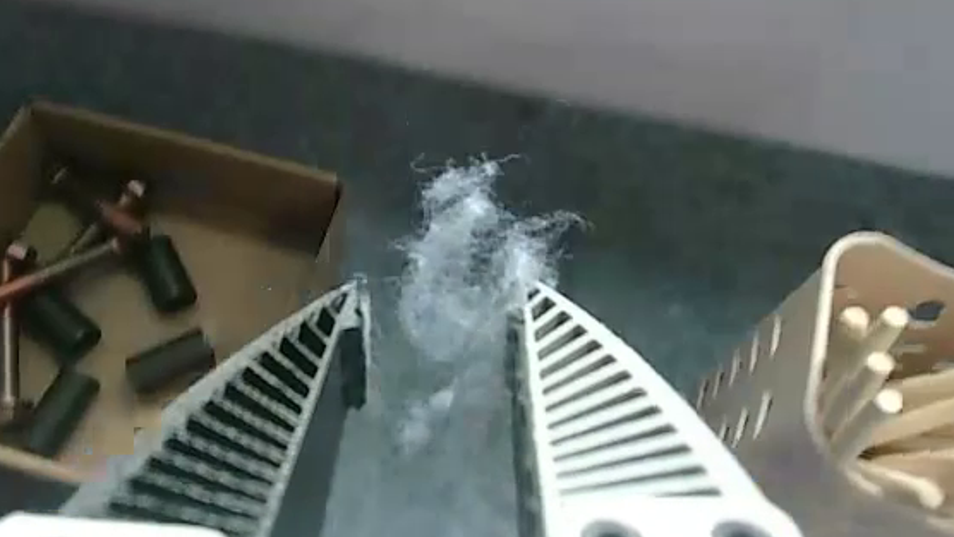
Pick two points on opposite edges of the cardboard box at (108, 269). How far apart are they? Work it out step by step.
True size ≈ 15.5 cm
Endpoints: (53, 478), (146, 128)
Size in the image = √((146 − 53)² + (478 − 128)²) = 362 px
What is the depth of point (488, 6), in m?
0.404
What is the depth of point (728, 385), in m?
0.267
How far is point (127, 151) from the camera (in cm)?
37.3
